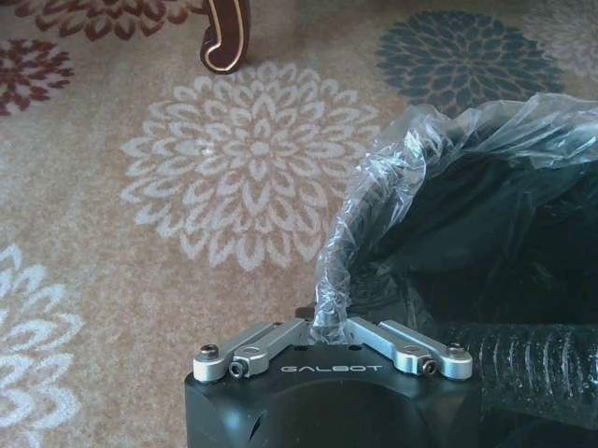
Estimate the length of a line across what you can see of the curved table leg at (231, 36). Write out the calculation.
Real span ~ 8.1 cm
Edge pixels: (205, 33), (248, 39)
Span in the image = sqrt((248 - 205)**2 + (39 - 33)**2) = 43 px
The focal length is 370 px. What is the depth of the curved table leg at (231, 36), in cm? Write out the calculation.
Depth = focal length * real span / span in the image = 370 * 8.1 / 43 = 69.7 cm
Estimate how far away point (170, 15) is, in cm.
79.3
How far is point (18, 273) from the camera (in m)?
0.496
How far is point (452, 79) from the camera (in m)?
0.722
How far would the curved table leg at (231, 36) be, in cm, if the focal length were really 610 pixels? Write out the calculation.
Depth = focal length * real span / span in the image = 610 * 8.1 / 43 = 114.9 cm
